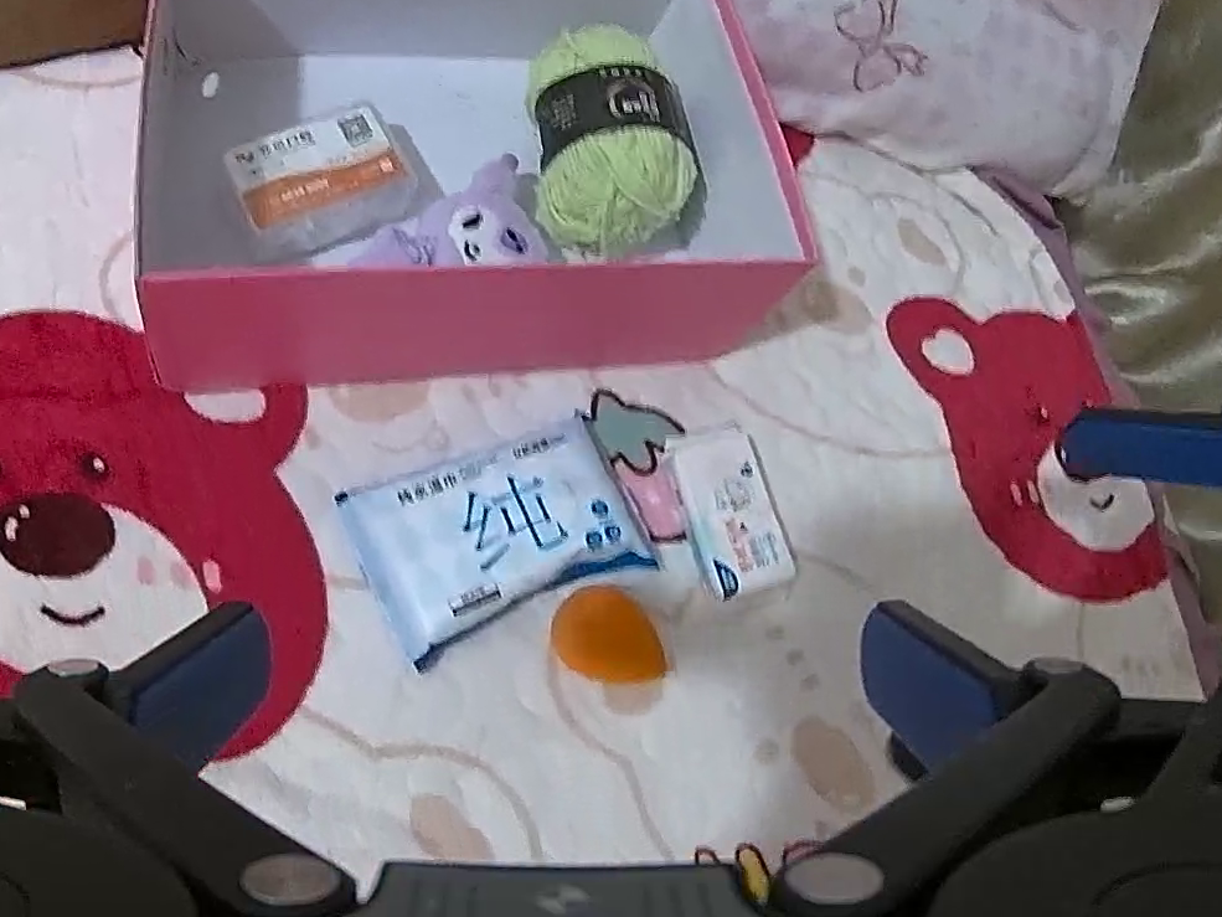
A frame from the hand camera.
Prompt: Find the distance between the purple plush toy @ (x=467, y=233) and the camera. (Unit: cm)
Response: 43.0

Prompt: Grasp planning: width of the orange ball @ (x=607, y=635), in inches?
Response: 1.7

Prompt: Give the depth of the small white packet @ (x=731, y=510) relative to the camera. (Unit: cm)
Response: 43.2

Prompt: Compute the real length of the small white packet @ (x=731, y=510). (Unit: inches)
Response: 3.2

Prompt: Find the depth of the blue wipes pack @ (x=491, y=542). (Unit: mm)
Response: 391

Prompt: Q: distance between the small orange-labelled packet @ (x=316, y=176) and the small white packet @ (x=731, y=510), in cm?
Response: 25.2

